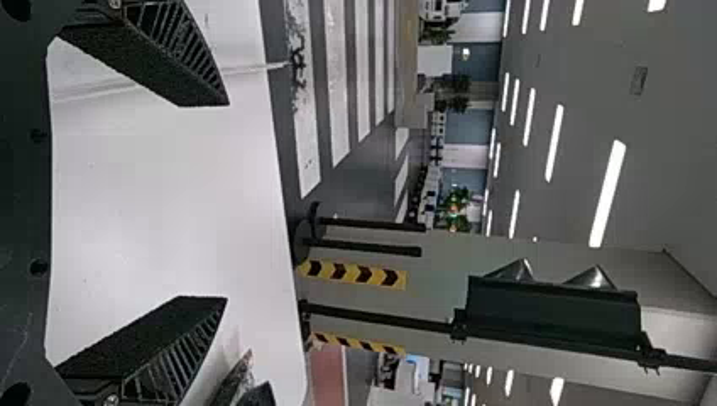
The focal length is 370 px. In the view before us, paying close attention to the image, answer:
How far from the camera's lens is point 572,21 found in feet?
18.025

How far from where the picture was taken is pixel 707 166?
2404 mm

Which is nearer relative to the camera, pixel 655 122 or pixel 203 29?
pixel 203 29

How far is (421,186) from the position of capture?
1115.6 cm

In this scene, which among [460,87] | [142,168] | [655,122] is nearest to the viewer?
[142,168]

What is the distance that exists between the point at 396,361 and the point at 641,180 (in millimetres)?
5302

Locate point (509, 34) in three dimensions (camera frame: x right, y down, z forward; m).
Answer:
(4.848, -5.353, 11.690)

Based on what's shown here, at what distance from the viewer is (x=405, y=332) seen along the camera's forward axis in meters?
2.689

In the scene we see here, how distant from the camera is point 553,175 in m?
5.847

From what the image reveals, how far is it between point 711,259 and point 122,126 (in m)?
3.192

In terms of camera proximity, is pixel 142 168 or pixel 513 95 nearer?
pixel 142 168

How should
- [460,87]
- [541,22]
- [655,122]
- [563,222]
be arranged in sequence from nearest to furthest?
[655,122], [563,222], [541,22], [460,87]

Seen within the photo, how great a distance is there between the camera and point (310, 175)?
2.817 metres

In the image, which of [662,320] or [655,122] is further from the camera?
[655,122]

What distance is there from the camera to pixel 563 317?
5.318 feet

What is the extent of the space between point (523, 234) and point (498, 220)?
3.467 metres

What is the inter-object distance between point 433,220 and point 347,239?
26.018 feet

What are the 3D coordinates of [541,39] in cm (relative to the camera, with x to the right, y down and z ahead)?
(369.4, -326.1, 733.6)

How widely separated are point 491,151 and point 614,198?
419.03 inches

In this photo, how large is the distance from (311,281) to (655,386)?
7.802ft

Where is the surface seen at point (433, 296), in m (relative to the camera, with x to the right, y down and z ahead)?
(0.515, 0.658, 2.519)

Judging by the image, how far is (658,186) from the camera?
115.04 inches

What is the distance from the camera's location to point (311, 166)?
9.285 feet
